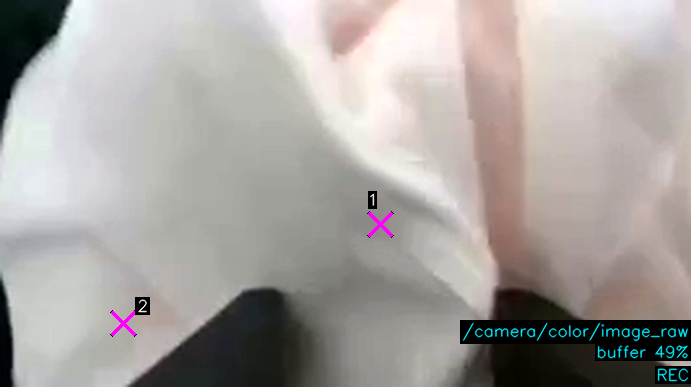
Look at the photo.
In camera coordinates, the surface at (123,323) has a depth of 113 mm.
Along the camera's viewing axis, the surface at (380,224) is 93 mm out.
